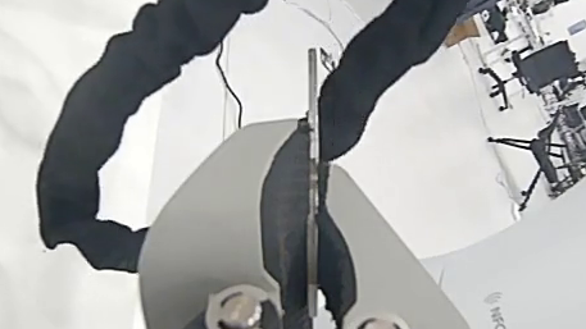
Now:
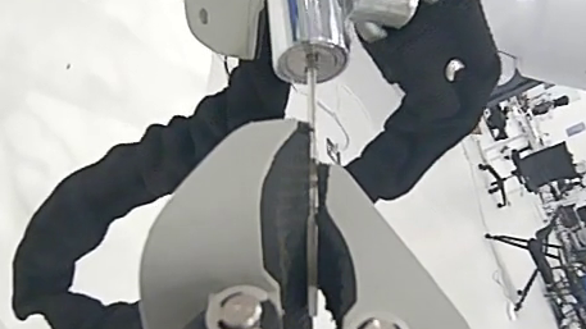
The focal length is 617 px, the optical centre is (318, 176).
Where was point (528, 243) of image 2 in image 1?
[531, 144]
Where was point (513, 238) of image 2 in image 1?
[515, 140]
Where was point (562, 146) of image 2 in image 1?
[563, 45]
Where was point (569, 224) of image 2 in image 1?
[573, 124]
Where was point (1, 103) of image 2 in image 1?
out of view
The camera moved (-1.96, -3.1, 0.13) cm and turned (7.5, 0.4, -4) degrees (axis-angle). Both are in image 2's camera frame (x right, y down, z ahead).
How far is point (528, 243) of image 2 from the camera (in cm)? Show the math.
Match in image 1: (531, 144)
Lens distortion: small
With the camera's turn undone = (531, 144) rotated by (-7.5, -0.4, 4) degrees = (526, 240)
Shift in y = 240 − 243 = -3 px, too small to triangulate
Depth ≈ 571.4 cm
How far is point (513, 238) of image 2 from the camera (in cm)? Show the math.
Match in image 1: (515, 140)
Lens distortion: small
With the camera's turn undone = (515, 140) rotated by (-7.5, -0.4, 4) degrees = (510, 235)
Shift in x = 510 − 513 = -3 px, too small to triangulate
Depth ≈ 574.9 cm
